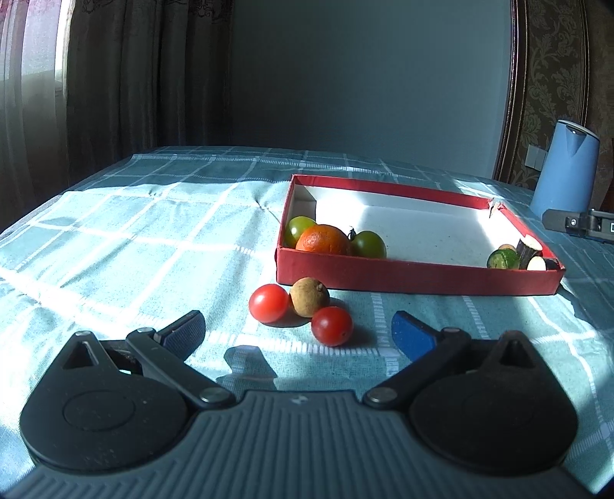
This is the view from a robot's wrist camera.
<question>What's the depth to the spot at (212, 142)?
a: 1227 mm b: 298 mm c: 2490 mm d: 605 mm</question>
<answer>a</answer>
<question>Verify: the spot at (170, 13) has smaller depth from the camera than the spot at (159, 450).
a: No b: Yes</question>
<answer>a</answer>
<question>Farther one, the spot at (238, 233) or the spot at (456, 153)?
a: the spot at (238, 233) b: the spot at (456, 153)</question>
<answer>b</answer>
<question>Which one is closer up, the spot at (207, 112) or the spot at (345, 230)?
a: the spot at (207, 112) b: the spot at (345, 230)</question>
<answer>b</answer>
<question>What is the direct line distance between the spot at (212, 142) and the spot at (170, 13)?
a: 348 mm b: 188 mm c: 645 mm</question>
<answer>c</answer>
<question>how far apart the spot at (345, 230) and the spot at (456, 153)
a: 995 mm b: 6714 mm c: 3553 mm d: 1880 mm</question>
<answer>a</answer>
